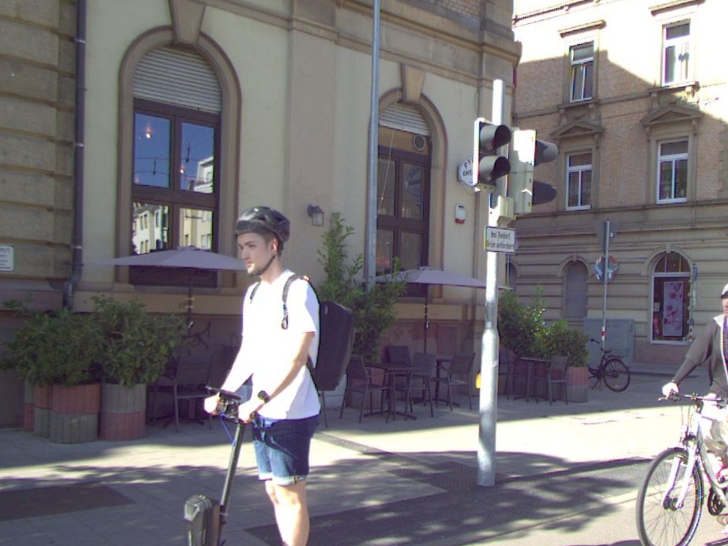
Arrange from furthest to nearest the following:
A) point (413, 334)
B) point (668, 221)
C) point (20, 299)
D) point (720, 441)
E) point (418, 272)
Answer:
1. point (668, 221)
2. point (413, 334)
3. point (418, 272)
4. point (20, 299)
5. point (720, 441)

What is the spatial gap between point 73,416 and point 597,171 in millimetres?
23118

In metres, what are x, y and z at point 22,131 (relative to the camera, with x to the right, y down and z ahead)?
(-4.03, -1.60, 9.43)

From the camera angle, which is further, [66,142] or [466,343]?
[466,343]

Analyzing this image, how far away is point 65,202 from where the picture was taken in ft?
32.0

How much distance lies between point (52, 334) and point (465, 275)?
20.9 feet

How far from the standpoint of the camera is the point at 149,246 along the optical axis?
1993 cm

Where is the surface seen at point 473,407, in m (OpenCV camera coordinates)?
(1.70, 2.00, 11.66)

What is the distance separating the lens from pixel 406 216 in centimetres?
1341

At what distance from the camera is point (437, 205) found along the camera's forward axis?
13669mm

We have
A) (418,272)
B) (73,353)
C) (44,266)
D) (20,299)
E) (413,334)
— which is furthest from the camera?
(413,334)

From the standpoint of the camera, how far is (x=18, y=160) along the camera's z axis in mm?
9317

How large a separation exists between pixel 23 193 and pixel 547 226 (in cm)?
2241

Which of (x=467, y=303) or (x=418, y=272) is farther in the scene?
(x=467, y=303)

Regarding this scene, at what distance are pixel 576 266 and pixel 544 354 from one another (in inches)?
606

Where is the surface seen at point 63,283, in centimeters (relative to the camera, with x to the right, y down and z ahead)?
(-373, 15, 975)

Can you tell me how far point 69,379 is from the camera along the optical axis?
8.17 m

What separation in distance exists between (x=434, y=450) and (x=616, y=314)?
19.7m

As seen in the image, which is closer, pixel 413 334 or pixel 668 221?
pixel 413 334

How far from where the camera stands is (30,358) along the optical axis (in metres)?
8.40

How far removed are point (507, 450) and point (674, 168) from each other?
2068 cm

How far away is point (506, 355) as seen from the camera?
1401cm

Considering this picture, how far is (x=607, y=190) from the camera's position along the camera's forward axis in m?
27.3
